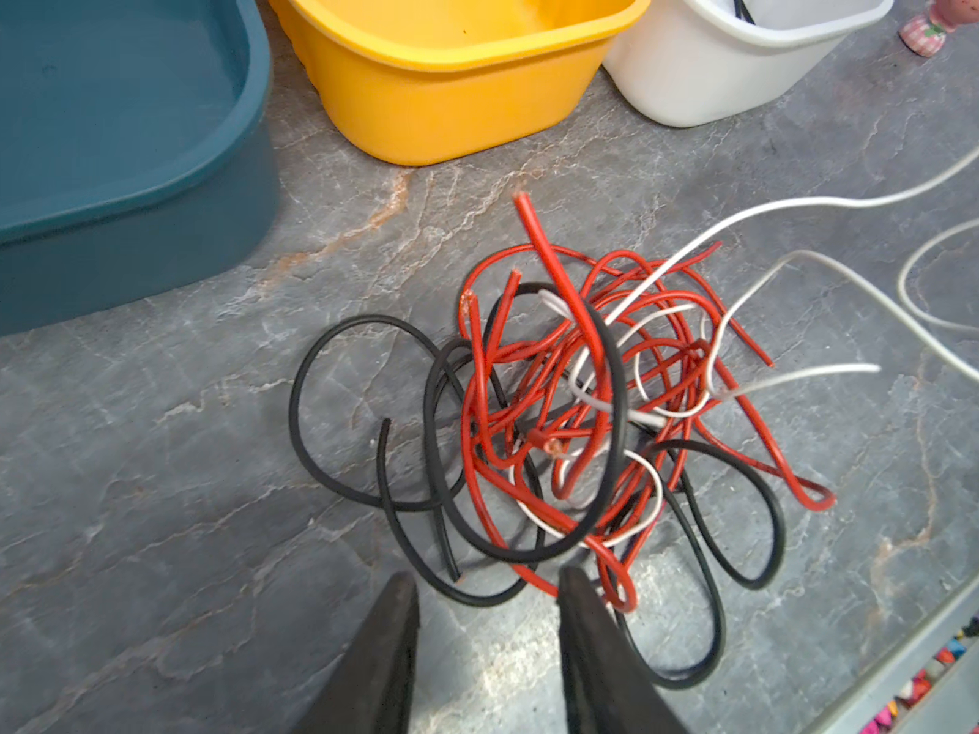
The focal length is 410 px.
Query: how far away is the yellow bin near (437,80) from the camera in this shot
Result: Roughly 0.15 m from the viewpoint.
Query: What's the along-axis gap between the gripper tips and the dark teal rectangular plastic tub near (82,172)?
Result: About 0.12 m along the axis.
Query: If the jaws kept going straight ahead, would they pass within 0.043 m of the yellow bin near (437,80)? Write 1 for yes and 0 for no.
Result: 0
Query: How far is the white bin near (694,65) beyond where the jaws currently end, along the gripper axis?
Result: It's 0.19 m.
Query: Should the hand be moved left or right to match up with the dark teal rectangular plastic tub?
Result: Left for the dark teal rectangular plastic tub.
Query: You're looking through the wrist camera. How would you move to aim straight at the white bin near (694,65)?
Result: Go 0.11 m right and 0.12 m up.
